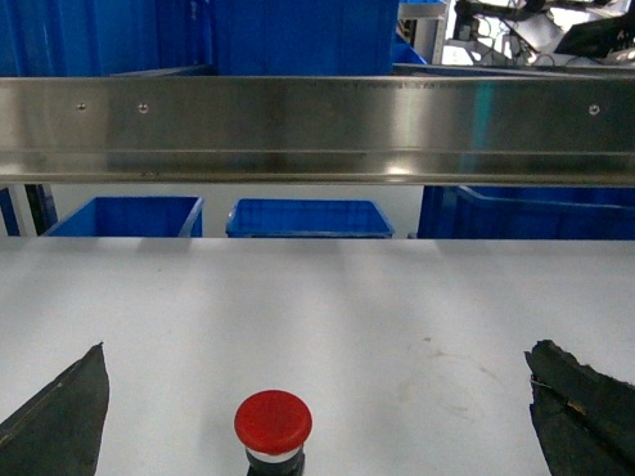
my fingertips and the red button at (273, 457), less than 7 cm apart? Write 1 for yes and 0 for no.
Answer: 0
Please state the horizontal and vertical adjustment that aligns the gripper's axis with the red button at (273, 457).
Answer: left by 0.5 cm, then down by 14.0 cm
